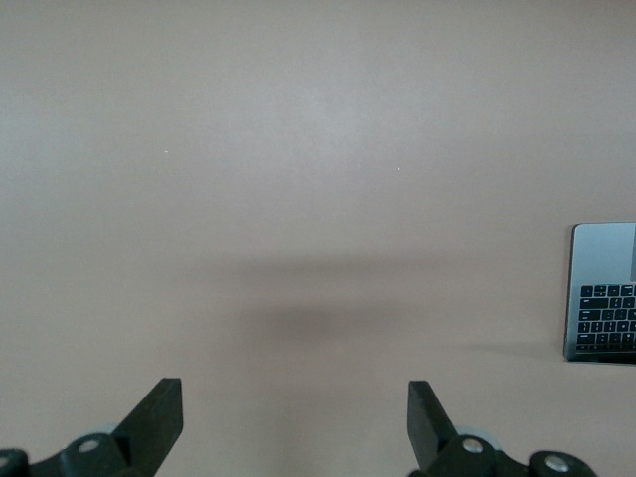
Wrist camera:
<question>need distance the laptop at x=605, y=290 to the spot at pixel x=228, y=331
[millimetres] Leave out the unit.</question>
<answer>560</answer>
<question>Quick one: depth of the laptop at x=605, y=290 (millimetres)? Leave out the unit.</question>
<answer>556</answer>
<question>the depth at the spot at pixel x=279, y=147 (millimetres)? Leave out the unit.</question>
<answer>537</answer>
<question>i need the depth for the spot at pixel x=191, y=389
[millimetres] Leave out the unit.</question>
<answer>597</answer>
